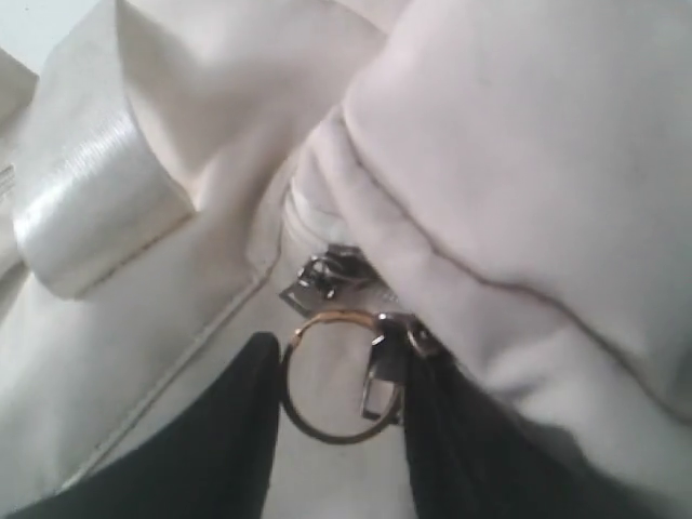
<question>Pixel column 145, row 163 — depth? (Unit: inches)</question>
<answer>It's roughly 4.7 in from the lens.</answer>
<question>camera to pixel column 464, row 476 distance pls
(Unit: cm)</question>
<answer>Close to 6.8 cm.</answer>
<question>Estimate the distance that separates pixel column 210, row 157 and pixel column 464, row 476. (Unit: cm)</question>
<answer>The distance is about 10.2 cm.</answer>
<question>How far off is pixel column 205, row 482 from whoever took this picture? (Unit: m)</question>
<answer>The depth is 0.065 m.</answer>
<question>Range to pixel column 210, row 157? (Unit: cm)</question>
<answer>I'd estimate 14.0 cm.</answer>
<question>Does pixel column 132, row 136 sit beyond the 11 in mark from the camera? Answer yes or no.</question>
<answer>no</answer>
